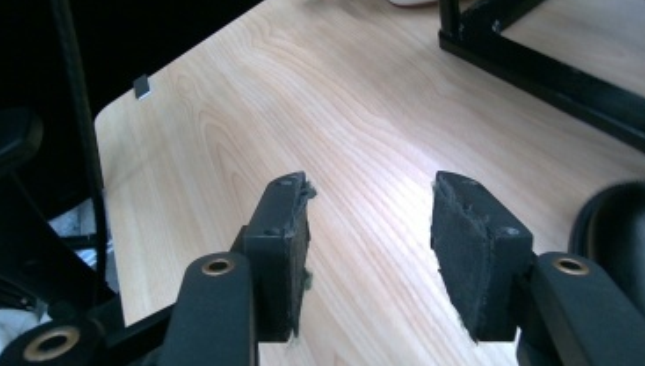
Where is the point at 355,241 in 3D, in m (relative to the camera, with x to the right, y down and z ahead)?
(0.023, 0.040, 0.260)

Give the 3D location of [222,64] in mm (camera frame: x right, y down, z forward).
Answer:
(-120, -143, 466)

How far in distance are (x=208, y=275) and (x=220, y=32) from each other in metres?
0.51

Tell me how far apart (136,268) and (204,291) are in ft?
0.98

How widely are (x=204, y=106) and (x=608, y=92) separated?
36.8cm

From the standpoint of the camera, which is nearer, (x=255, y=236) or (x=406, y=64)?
(x=255, y=236)

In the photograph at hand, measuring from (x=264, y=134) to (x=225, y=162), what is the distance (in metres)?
0.04

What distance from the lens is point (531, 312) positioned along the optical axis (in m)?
0.07

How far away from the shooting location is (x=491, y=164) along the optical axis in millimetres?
254

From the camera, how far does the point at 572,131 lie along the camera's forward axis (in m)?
0.25

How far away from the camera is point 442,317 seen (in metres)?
0.21

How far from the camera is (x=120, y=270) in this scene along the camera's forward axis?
1.086 feet

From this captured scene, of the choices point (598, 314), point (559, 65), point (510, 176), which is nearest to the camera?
point (598, 314)

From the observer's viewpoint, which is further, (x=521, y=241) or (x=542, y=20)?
(x=542, y=20)

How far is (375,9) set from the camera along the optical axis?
1.354ft

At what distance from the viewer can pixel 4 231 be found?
14.57 inches

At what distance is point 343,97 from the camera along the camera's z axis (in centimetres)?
34.9

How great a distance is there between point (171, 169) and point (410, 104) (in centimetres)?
23.8

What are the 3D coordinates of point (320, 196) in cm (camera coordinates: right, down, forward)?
(-0.1, 1.0, 29.4)

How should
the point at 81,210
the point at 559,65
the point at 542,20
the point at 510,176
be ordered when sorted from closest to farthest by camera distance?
the point at 510,176, the point at 559,65, the point at 542,20, the point at 81,210

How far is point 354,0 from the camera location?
44.0 cm

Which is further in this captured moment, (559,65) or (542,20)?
(542,20)

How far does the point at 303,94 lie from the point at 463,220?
30.9 cm
